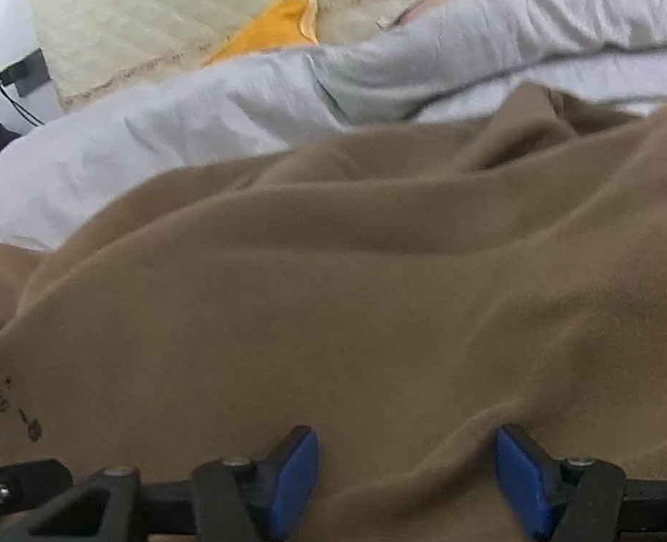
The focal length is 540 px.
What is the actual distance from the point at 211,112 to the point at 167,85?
0.516 feet

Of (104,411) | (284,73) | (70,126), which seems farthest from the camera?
(70,126)

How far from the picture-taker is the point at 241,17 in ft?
2.853

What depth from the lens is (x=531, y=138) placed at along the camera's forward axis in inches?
10.63

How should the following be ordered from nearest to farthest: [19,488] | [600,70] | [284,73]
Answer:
[19,488]
[600,70]
[284,73]

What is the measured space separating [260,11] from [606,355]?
2.919ft

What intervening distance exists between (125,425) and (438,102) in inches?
17.40

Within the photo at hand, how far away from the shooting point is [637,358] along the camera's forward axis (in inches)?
5.46

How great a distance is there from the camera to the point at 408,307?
0.183m

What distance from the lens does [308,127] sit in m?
0.562

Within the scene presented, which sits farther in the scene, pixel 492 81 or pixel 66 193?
pixel 66 193

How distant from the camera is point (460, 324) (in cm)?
17.5

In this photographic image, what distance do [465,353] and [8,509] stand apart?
0.571ft

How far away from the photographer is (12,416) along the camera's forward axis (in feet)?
0.698

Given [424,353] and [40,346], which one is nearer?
[424,353]

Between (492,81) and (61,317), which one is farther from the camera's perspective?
(492,81)

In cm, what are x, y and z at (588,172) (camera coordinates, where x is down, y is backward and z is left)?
(-4.5, -21.2, -11.0)

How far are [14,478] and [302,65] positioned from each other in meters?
0.513

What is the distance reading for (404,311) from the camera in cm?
18.2

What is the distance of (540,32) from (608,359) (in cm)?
42.8

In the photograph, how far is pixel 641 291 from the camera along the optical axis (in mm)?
147

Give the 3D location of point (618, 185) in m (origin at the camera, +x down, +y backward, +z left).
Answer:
(-0.036, -0.190, -0.112)

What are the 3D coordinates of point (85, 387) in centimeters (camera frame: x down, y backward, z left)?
(4.5, -19.9, 10.2)
